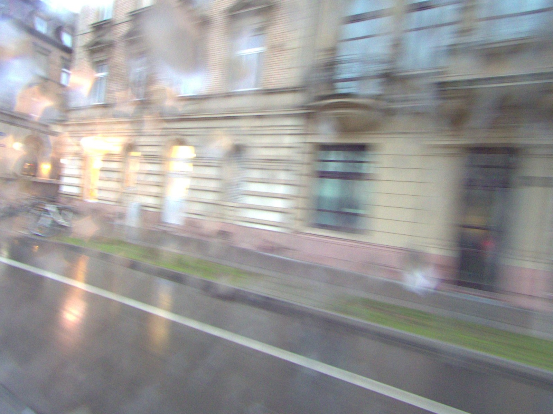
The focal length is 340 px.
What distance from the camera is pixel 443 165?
28.0 ft

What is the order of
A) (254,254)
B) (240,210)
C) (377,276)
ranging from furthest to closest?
(240,210) → (254,254) → (377,276)

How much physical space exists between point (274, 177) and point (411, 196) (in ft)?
14.0

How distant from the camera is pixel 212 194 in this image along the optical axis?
493 inches

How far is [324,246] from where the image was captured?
33.1 ft

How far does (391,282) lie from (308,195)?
3524mm

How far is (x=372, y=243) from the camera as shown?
943 centimetres

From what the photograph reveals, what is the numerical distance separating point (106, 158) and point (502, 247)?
51.3ft

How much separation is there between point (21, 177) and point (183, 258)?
26.7 meters

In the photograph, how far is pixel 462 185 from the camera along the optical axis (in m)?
8.87

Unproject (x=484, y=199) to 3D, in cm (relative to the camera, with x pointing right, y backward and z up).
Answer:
(512, -868, 16)

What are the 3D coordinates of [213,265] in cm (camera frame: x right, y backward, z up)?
(-160, -848, -141)

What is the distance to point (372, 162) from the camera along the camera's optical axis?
9.93 metres

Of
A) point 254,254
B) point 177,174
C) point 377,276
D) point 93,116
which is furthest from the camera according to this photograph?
point 93,116

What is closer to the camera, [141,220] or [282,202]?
[282,202]

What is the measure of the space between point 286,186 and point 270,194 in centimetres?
61

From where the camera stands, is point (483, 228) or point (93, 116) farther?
point (93, 116)

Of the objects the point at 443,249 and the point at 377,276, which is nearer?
the point at 443,249

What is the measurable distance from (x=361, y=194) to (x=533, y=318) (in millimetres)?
4868

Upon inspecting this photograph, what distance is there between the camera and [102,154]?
15947 millimetres

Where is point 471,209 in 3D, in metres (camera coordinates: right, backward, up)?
(4.88, -8.80, -0.06)

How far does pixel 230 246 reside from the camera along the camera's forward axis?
1167 cm

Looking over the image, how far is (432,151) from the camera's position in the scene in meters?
8.85
